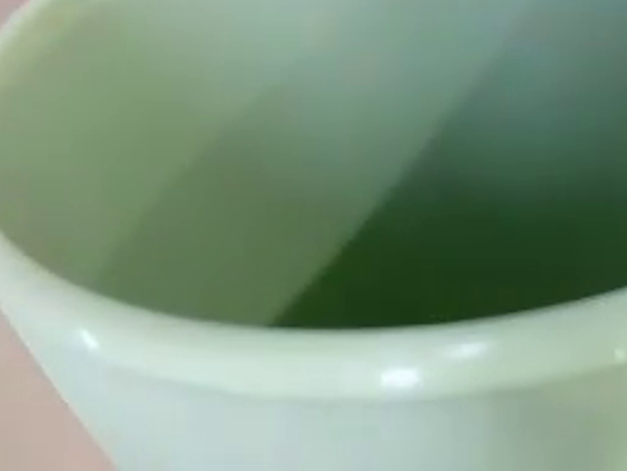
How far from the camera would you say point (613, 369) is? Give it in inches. approximately 2.0 inches
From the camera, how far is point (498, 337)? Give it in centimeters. approximately 5.2 centimeters
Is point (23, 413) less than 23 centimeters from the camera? no
